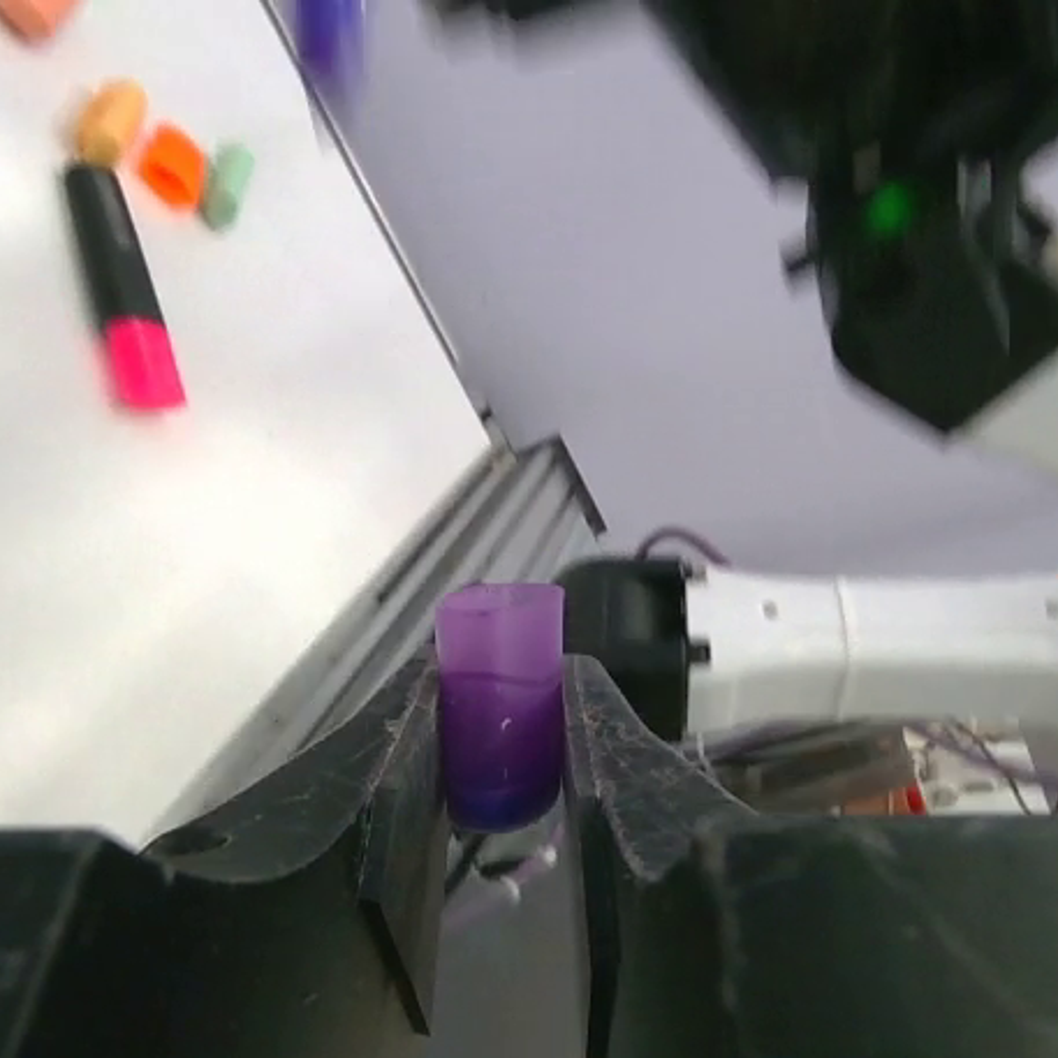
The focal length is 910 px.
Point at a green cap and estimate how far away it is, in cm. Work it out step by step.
Location: (228, 186)
Edge pixels: (220, 231), (234, 144)
Span in pixels = √((234 - 220)² + (231 - 144)²) = 88 px
Physical span ≈ 4.5 cm
Depth = focal length · physical span / span in pixels = 910 · 4.5 / 88 = 46.5 cm
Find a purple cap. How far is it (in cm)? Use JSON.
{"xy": [496, 753], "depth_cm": 12.1}
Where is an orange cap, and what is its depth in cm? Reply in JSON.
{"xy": [172, 163], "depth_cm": 40.9}
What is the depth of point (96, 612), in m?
0.321
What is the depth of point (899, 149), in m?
0.226
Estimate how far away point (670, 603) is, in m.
0.412
